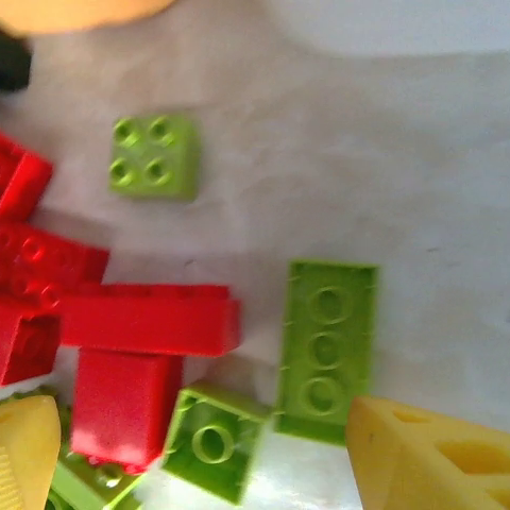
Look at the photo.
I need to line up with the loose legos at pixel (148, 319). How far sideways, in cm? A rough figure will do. Maybe 2 cm to the left.
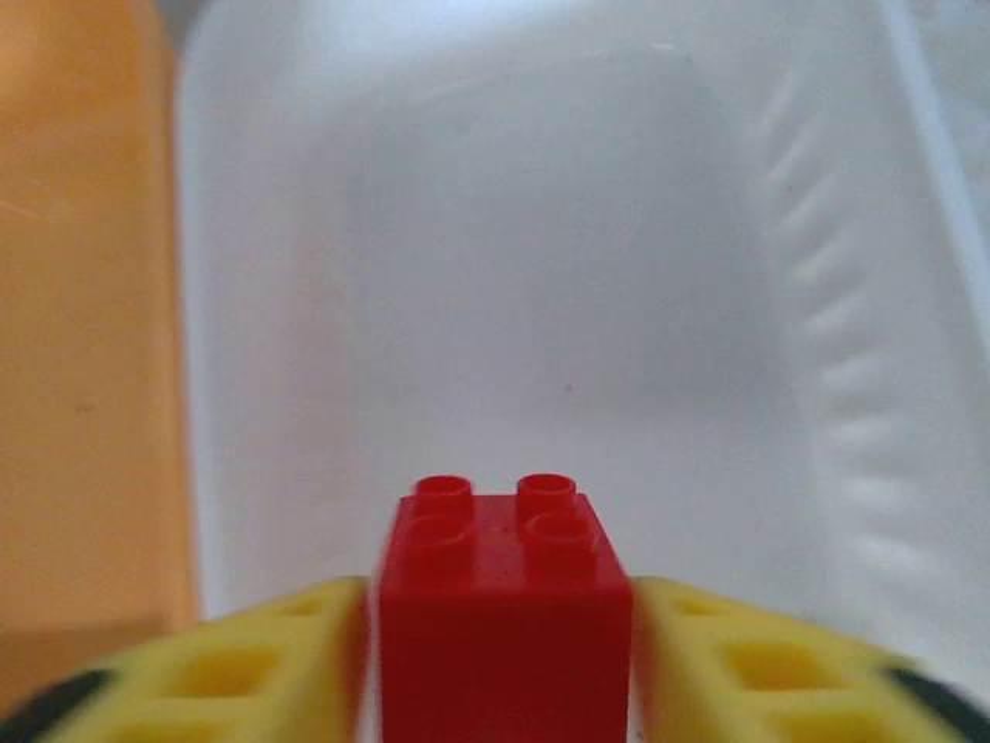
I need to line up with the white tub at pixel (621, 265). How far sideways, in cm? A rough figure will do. Maybe 4 cm to the right.
